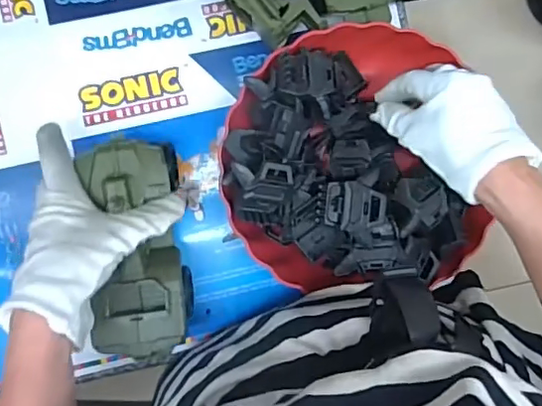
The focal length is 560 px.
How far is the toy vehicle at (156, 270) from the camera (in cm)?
48.0
